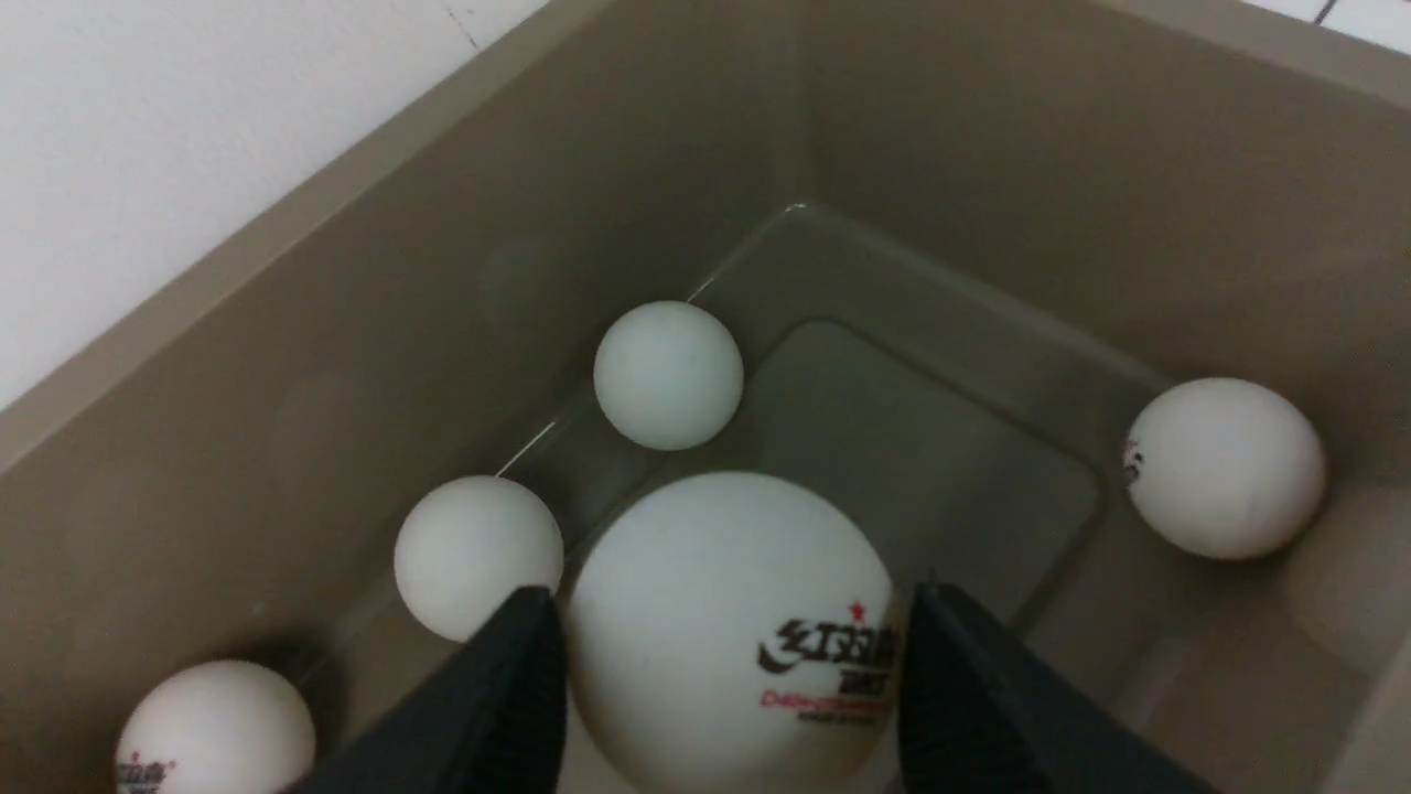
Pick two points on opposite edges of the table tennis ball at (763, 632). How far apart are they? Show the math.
Physical span ~ 3.7 cm
Opposite edges: (568, 632), (901, 632)
Span in pixels = 901 - 568 = 333 px
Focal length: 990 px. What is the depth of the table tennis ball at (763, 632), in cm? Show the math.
Depth = focal length * physical span / span in pixels = 990 * 3.7 / 333 = 11.0 cm
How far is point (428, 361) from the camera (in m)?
0.26
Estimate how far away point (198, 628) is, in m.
0.25
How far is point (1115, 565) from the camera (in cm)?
24.9
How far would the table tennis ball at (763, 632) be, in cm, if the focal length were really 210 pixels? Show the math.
Depth = focal length * physical span / span in pixels = 210 * 3.7 / 333 = 2.3 cm
